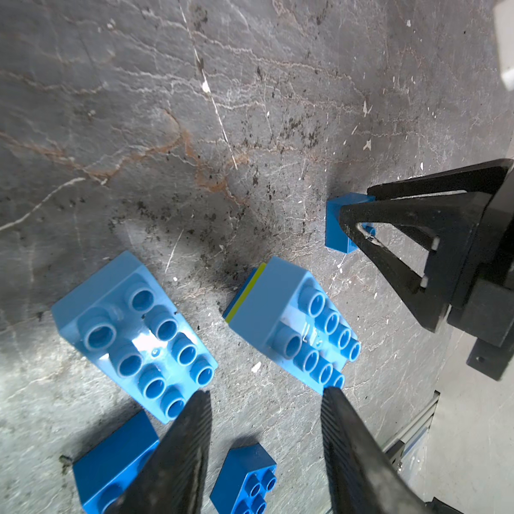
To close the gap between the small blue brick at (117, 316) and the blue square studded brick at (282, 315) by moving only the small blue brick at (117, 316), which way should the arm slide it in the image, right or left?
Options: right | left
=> right
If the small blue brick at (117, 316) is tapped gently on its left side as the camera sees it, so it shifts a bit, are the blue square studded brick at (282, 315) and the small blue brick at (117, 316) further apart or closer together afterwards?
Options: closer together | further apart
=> closer together
